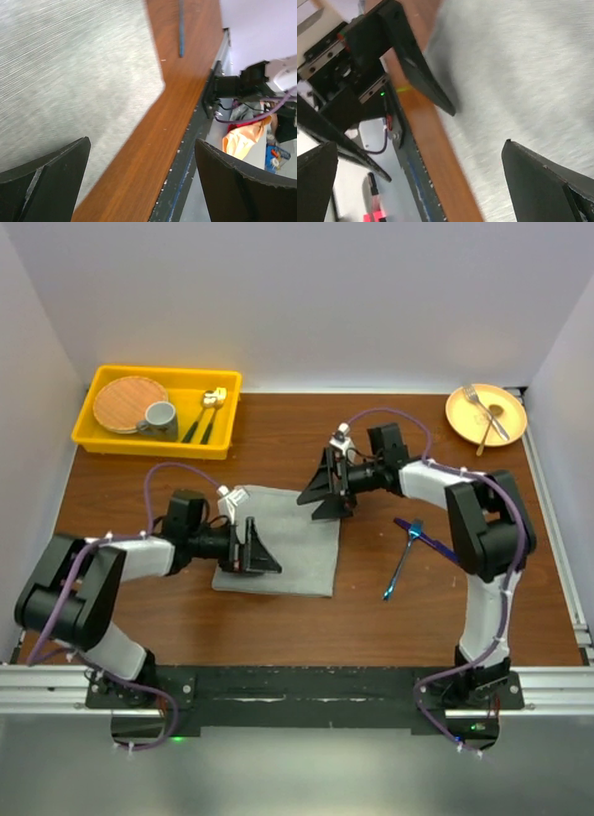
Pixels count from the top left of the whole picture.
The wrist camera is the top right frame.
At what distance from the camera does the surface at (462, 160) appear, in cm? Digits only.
32.6
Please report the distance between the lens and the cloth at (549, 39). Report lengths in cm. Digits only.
18.5
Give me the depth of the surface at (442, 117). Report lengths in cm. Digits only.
36.2
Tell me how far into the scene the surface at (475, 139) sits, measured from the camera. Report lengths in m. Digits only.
0.288
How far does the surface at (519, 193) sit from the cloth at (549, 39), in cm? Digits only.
10.4
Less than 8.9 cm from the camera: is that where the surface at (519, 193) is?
No
